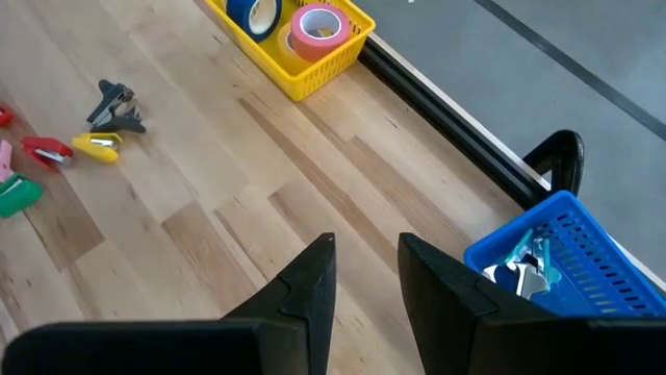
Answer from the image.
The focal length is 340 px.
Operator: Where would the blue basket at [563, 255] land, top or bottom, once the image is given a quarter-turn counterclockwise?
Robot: top
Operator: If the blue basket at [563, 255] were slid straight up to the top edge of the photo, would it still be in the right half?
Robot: yes
